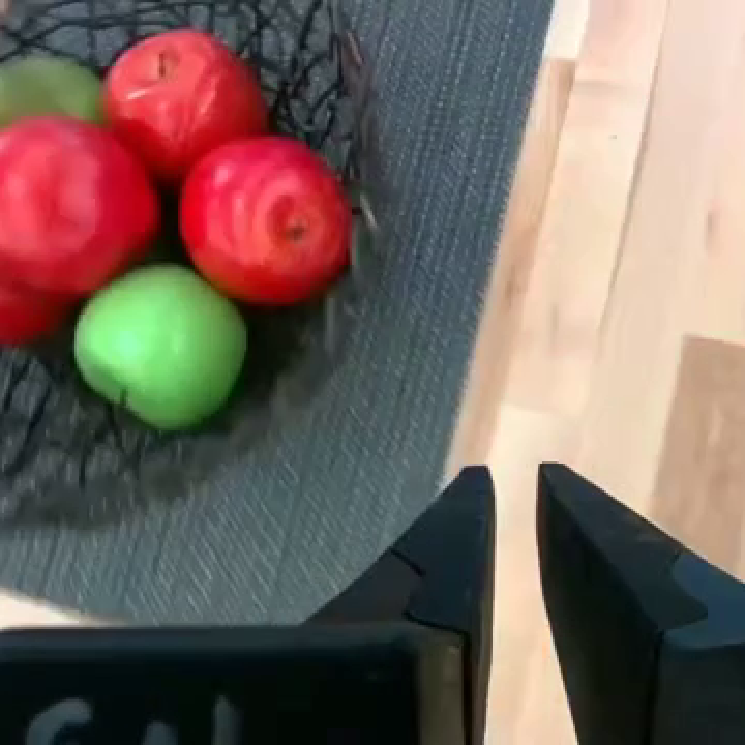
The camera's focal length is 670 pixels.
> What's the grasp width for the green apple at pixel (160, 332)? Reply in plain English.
About 0.076 metres, judging by the image.
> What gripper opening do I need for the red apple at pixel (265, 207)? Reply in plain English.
Probably around 0.079 metres.
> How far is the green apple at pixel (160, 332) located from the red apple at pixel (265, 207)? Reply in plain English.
Somewhere around 0.076 metres.
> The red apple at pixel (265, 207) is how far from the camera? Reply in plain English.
About 0.301 metres.
